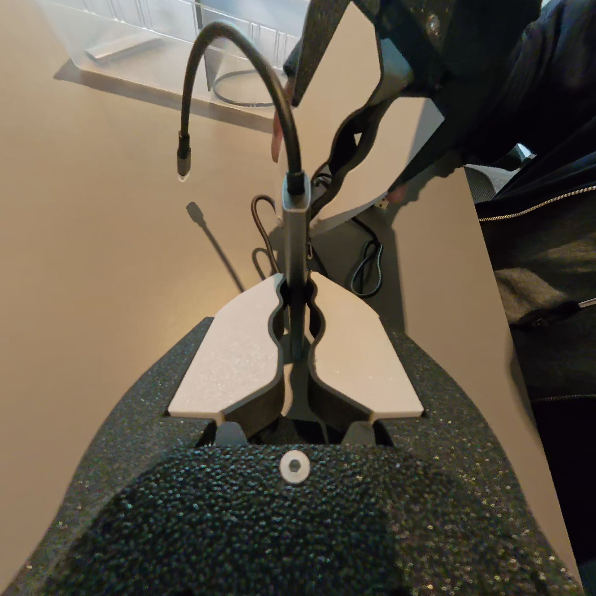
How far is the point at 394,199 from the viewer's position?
0.204m

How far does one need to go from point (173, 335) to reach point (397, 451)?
6.35 inches

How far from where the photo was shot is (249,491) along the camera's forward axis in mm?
45

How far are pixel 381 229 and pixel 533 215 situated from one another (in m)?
0.168

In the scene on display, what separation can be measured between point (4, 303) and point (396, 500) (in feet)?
0.779

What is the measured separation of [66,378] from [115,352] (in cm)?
2.8

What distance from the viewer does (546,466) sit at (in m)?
0.188

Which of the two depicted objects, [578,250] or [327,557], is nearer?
[327,557]

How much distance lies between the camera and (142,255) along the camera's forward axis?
191 millimetres

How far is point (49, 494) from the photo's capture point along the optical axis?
129 mm

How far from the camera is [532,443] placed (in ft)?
0.632

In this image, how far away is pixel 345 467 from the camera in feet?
0.160

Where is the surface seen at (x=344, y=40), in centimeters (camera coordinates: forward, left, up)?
(10.4, -1.9, 10.7)

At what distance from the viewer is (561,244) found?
24.2cm

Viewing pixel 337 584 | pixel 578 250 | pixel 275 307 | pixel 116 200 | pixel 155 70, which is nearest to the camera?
pixel 337 584

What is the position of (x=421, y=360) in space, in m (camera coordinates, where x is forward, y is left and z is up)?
(0.077, -0.038, -0.019)

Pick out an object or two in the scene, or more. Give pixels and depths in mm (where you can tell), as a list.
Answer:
- thick black cord (265, 71)
- clear plastic box (161, 29)
- slim grey hub (296, 245): 88 mm
- free plug (183, 158): 175 mm
- tabletop (97, 258): 184 mm

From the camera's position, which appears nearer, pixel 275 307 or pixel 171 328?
pixel 275 307
